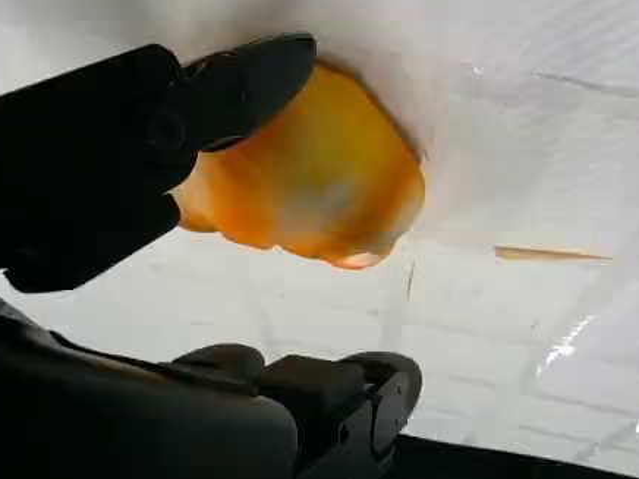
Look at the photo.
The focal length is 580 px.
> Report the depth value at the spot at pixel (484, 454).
About 34.5 in
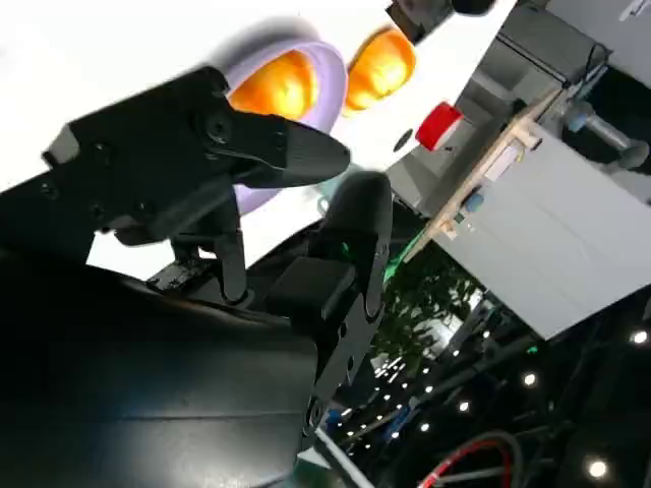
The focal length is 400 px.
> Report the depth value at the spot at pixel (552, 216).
About 90.0 in
